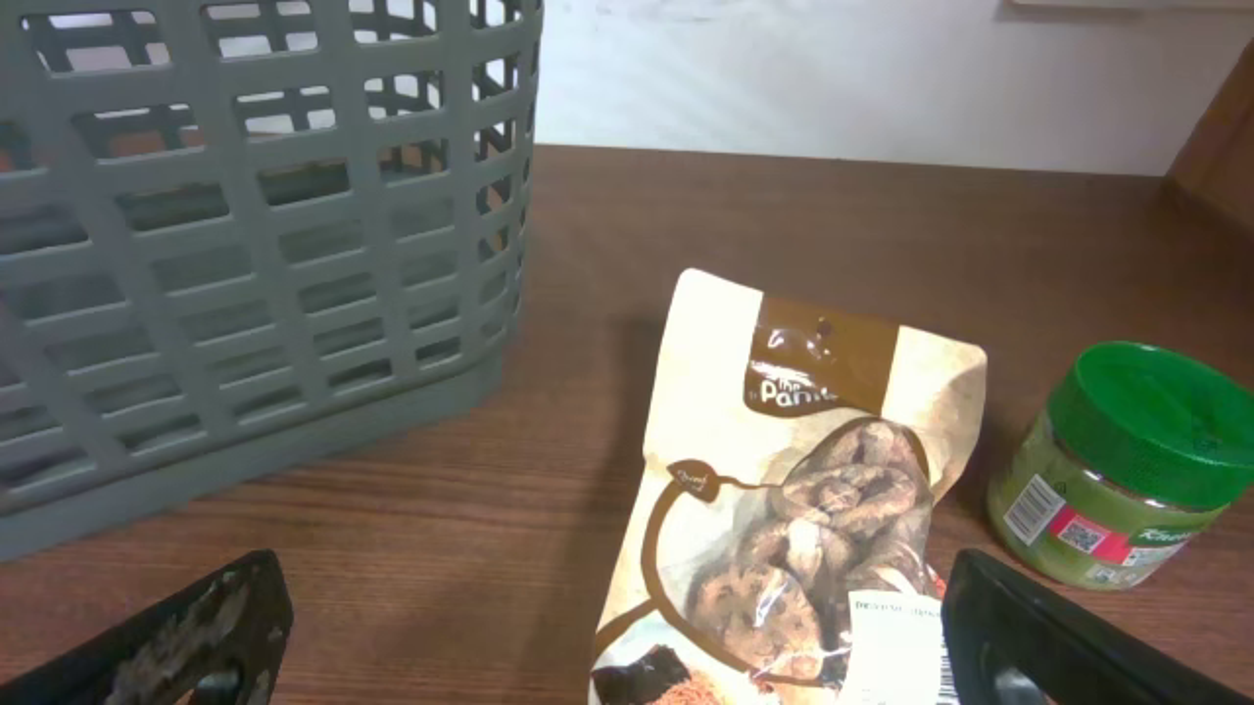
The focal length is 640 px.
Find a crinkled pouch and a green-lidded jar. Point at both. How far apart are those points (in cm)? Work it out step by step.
Crinkled pouch: at (816, 412), depth ≈ 29.6 cm
Green-lidded jar: at (1129, 470), depth ≈ 22.3 cm
Offset in the image plane ≈ 9.1 cm
Depth offset = 29.6 − 22.3 = 7.3 cm
Straight-line distance = √(offset in the image plane² + depth offset²) = √(9.1² + 7.3²) = 11.7 cm
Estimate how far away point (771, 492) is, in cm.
26.1
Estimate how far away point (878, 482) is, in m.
0.260
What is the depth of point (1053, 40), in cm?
54.0
